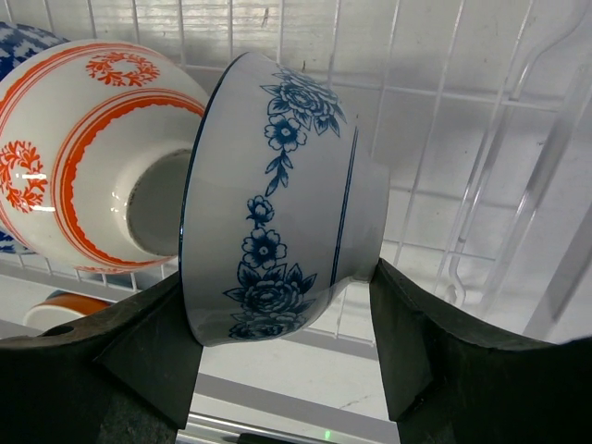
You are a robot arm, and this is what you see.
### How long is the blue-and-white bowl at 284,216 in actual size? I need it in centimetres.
8.9cm

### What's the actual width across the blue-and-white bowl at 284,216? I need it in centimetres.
6.3cm

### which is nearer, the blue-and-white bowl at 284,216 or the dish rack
The blue-and-white bowl

